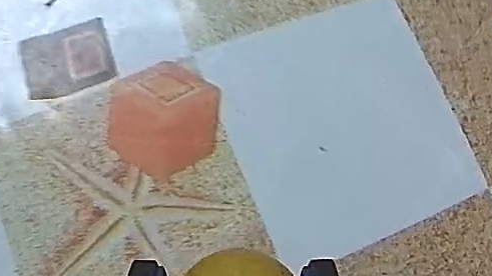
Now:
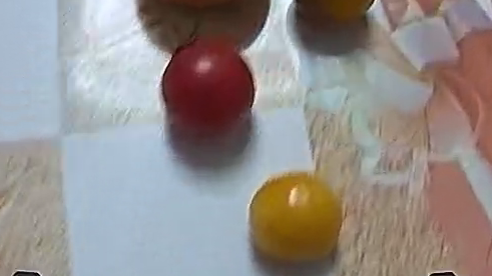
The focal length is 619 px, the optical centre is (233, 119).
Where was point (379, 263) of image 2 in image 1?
out of view
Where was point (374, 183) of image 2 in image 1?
out of view
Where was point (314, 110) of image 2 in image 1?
out of view
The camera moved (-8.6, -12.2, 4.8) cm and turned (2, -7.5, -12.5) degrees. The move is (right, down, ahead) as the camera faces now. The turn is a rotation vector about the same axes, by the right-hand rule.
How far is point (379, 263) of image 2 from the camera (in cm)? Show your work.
Match in image 1: out of view, so can't triangulate
Depth by eye ≈ 14.8 cm
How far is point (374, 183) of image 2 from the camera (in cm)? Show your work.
Match in image 1: out of view, so can't triangulate
Depth by eye ≈ 15.5 cm
